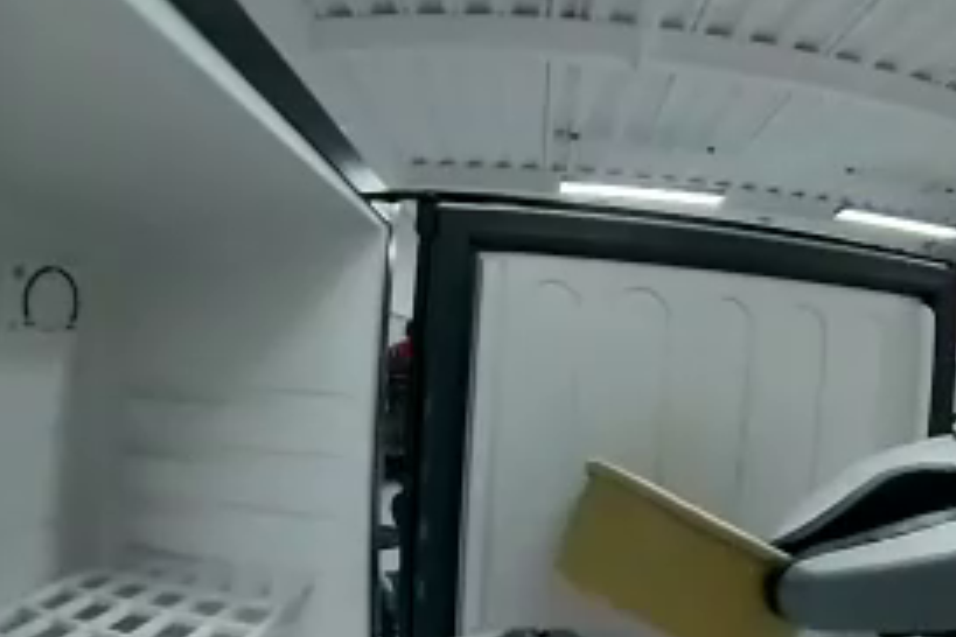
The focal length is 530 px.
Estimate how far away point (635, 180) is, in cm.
411.3
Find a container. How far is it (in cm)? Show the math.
Position in the image: (670, 558)
Edge pixels: (567, 519), (777, 616)
Apparent span = √((777 − 567)² + (616 − 519)²) = 231 px
True span ≈ 8.4 cm
Depth = focal length × true span / apparent span = 530 × 8.4 / 231 = 19.3 cm
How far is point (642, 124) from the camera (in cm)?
348.1
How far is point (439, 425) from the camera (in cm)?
32.2
